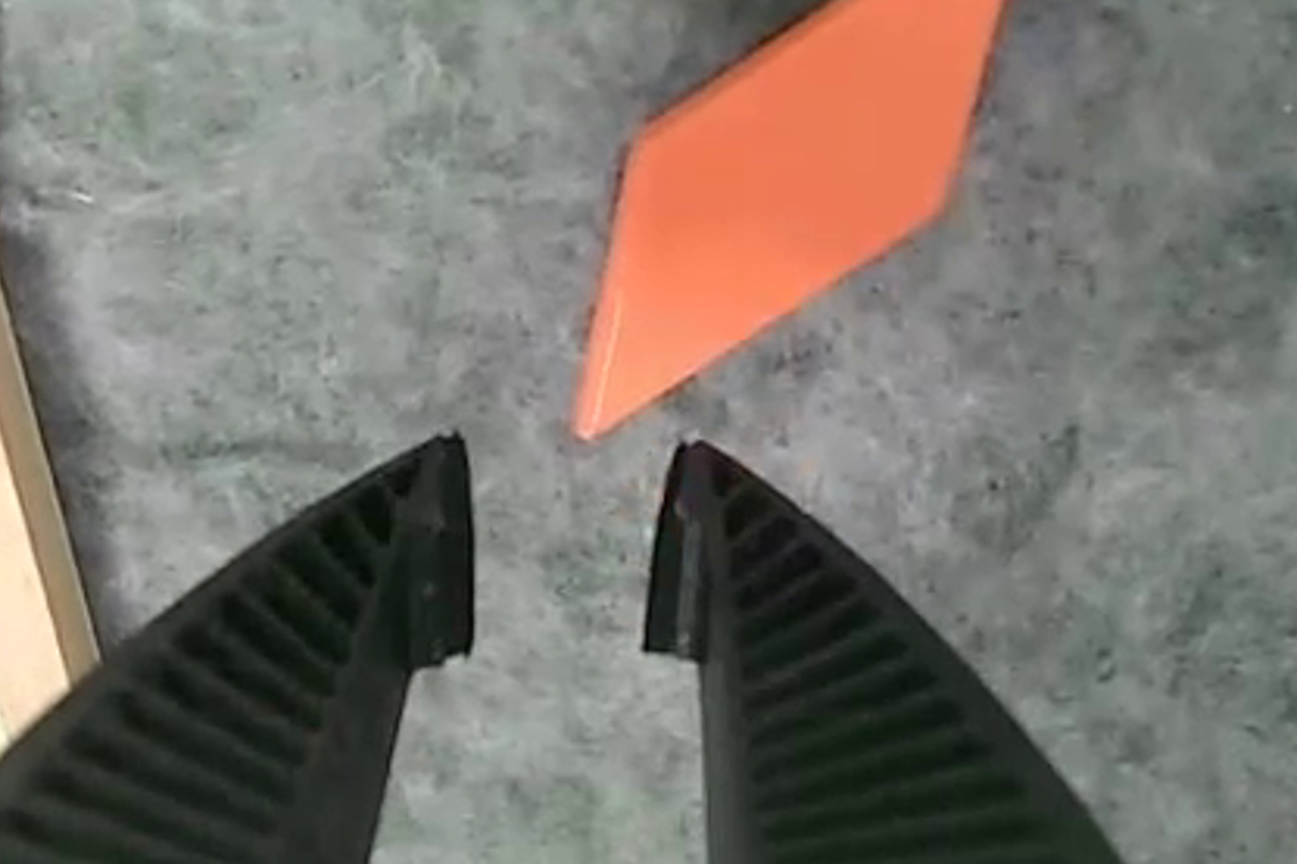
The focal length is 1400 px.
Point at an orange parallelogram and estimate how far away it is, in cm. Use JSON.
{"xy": [812, 157], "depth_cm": 15.2}
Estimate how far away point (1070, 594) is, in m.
0.169
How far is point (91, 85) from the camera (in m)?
0.162
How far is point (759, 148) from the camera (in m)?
0.152
